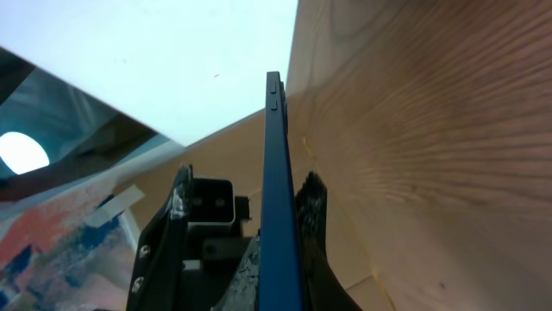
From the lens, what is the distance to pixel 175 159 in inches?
34.31

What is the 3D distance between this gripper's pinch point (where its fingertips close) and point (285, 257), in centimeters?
2.8

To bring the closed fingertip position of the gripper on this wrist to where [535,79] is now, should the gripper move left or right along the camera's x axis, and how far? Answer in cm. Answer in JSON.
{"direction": "right", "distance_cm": 16.0}

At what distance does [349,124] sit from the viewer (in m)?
0.481

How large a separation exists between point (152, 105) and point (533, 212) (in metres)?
0.583

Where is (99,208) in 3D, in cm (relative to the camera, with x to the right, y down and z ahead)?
(-52.7, 16.5, 84.2)

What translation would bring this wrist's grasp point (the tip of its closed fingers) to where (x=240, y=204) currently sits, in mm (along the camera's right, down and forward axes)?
(-28, 7, 140)

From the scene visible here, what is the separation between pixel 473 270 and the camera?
0.332m

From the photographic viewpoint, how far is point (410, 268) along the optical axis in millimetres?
532

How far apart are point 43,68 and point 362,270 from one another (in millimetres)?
877

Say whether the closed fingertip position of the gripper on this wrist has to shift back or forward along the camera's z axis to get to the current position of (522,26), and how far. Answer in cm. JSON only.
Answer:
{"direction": "forward", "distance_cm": 6.8}

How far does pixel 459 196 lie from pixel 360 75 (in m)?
0.186

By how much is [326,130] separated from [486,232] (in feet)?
1.260

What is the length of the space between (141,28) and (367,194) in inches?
18.93

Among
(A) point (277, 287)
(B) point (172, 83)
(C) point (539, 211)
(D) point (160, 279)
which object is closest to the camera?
(A) point (277, 287)

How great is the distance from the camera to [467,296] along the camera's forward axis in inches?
14.77

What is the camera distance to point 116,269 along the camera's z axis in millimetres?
817

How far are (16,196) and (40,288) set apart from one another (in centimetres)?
27.7

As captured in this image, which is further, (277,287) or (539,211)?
(539,211)

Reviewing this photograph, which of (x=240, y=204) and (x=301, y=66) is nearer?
(x=240, y=204)

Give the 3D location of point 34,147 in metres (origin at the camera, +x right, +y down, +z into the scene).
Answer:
(-0.644, -0.019, 0.748)

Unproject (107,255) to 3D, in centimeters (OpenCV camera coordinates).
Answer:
(-49.1, 29.9, 82.1)

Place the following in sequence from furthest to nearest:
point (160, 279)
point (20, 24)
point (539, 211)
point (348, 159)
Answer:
point (348, 159)
point (20, 24)
point (539, 211)
point (160, 279)

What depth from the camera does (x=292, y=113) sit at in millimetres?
875

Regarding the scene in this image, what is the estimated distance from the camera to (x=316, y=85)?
21.46 inches

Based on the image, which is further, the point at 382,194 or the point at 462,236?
the point at 382,194

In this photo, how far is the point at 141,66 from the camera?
1.418 feet
